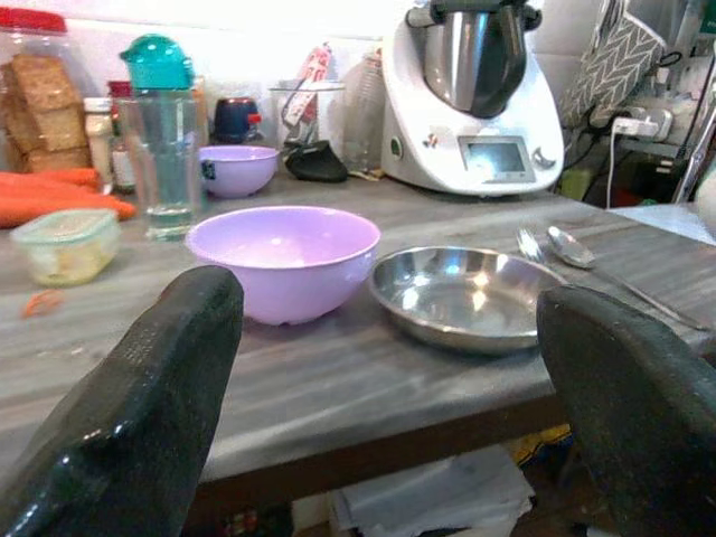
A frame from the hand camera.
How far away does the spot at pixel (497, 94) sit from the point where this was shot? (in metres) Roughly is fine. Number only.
0.69
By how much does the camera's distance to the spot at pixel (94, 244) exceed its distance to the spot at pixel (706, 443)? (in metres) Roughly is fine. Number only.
0.33
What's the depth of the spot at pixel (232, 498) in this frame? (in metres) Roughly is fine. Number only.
0.24
